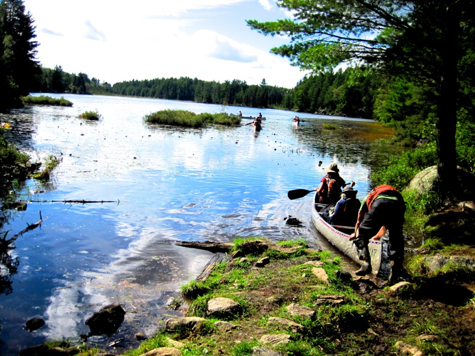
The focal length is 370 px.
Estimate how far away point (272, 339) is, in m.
4.598
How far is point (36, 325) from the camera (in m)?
5.777
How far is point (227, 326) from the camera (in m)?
5.133
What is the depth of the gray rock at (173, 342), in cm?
483.6
